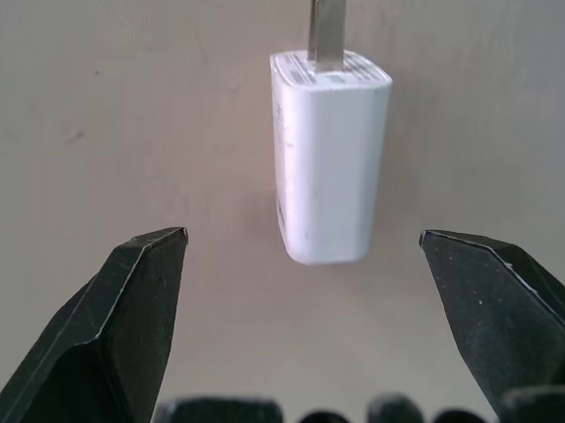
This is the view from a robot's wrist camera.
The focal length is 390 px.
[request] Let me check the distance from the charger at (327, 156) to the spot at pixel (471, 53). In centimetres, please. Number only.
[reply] 6.5
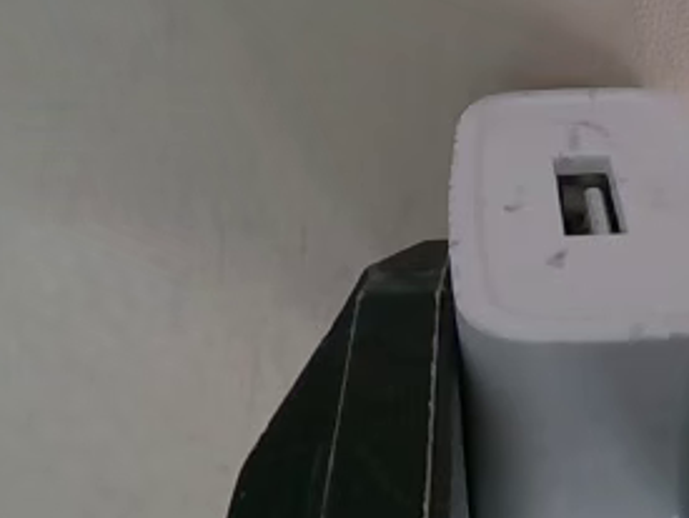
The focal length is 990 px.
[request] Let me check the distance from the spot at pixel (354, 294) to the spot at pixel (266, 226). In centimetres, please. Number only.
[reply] 3.3
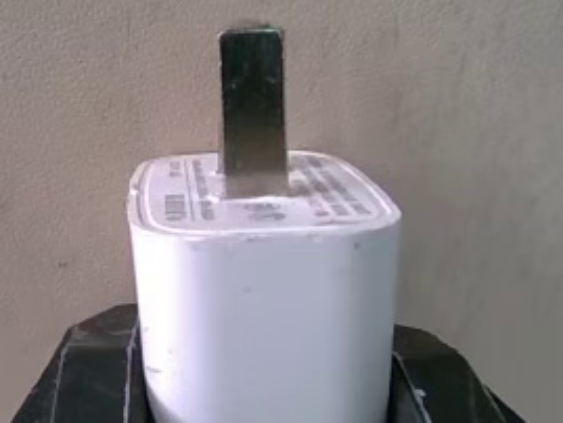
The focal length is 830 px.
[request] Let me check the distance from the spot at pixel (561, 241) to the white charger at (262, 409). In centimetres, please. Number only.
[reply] 6.3
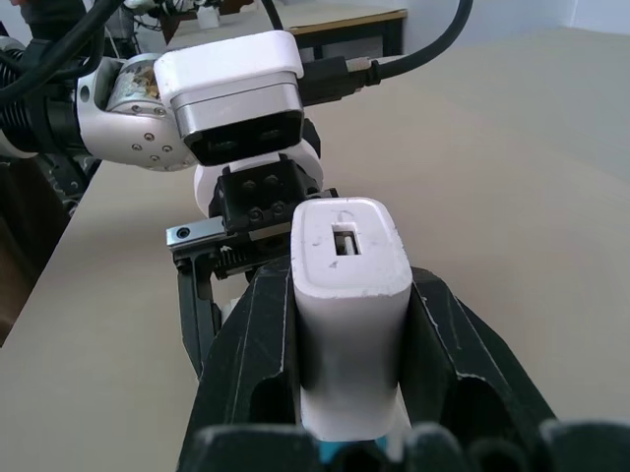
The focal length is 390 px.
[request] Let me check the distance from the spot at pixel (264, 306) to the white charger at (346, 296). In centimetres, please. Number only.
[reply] 1.5
